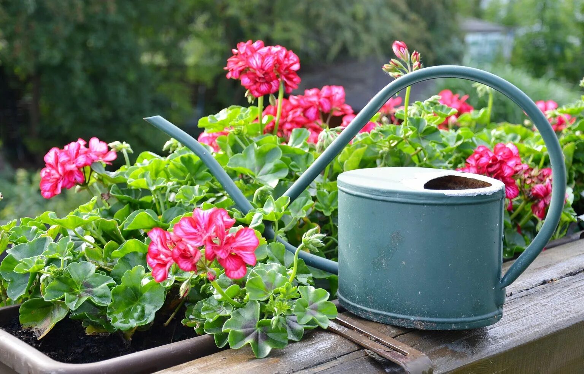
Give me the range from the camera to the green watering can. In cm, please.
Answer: About 78.3 cm.
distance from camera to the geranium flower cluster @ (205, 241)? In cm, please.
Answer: About 74.9 cm.
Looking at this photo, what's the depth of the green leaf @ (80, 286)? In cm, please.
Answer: About 83.0 cm.
